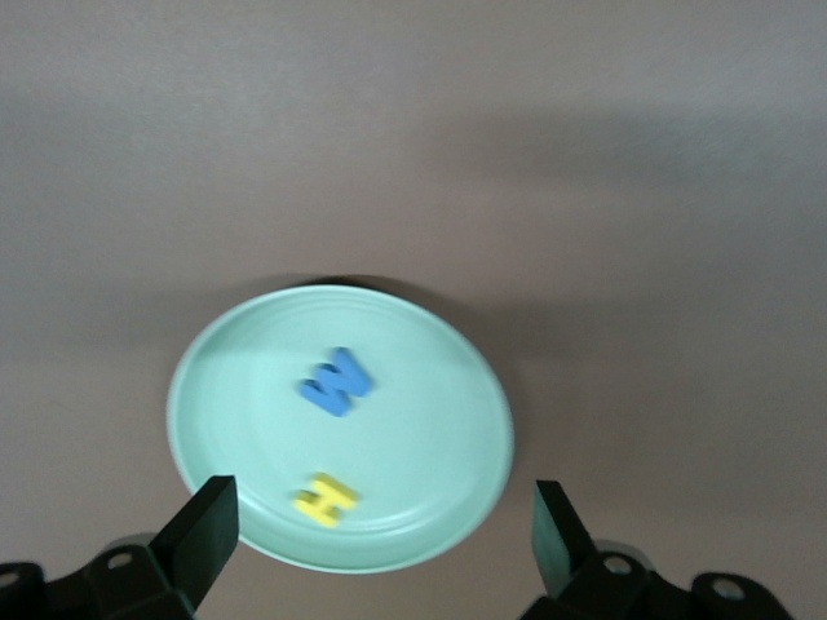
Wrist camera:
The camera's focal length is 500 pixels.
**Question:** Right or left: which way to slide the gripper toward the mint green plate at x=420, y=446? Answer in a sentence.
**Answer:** To bring the tool in line with the mint green plate at x=420, y=446, nudge it right.

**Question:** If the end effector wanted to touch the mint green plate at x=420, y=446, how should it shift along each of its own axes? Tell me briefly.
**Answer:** Go 1.2 centimeters right, 3.4 centimeters down and 15.2 centimeters forward.

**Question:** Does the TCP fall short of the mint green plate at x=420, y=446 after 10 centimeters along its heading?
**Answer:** yes

